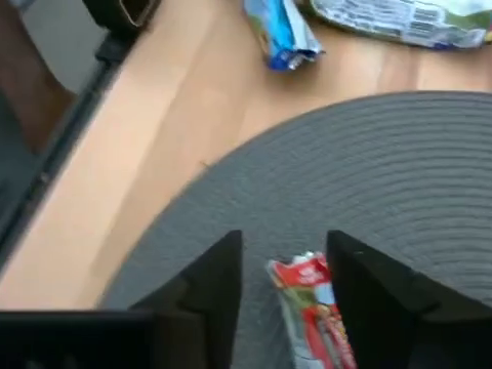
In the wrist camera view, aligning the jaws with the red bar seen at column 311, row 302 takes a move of 1.4 cm to the right and 4.1 cm down.
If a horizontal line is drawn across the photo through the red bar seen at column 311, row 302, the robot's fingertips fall above it.
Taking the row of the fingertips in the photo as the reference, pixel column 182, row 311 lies below it.
